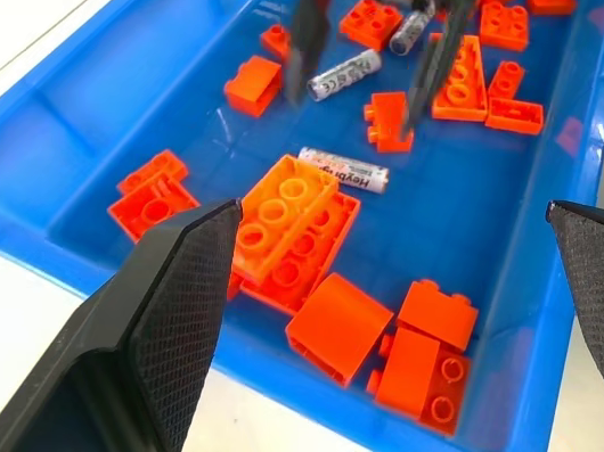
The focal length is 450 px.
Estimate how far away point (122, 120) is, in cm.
22.8
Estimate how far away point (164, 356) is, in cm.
6.4
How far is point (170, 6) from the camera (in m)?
0.233
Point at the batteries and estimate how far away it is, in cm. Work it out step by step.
Pixel: (343, 167)
Endpoints: (299, 158), (388, 182)
Span in pixels = √((388 − 299)² + (182 − 158)²) = 92 px
Actual span ≈ 4.7 cm
Depth = focal length × actual span ÷ span in pixels = 450 × 4.7 ÷ 92 = 23.0 cm
